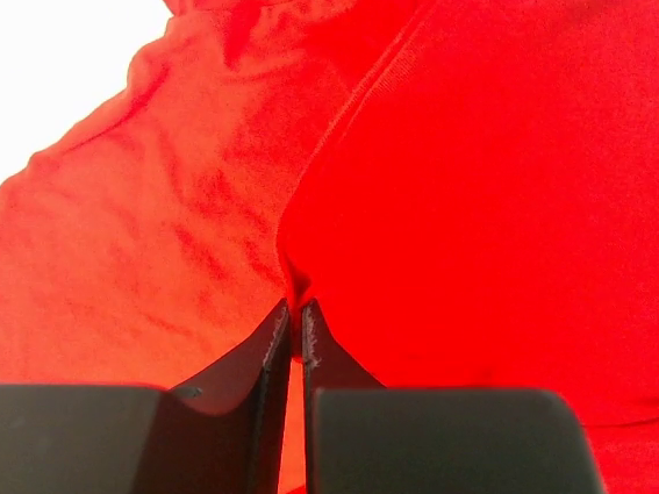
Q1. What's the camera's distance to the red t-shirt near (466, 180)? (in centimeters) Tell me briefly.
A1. The red t-shirt near (466, 180) lies at roughly 17.8 centimeters from the camera.

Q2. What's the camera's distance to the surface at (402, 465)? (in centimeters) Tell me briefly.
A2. The surface at (402, 465) lies at roughly 3.0 centimeters from the camera.

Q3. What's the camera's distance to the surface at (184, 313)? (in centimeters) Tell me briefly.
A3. The surface at (184, 313) lies at roughly 22.6 centimeters from the camera.

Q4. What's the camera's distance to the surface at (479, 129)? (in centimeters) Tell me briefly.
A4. The surface at (479, 129) lies at roughly 17.3 centimeters from the camera.

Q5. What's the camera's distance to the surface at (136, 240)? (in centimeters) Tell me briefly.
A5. The surface at (136, 240) lies at roughly 21.9 centimeters from the camera.

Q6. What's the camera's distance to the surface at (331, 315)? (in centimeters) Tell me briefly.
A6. The surface at (331, 315) lies at roughly 18.8 centimeters from the camera.

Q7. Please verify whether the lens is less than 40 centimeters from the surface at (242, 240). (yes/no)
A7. yes

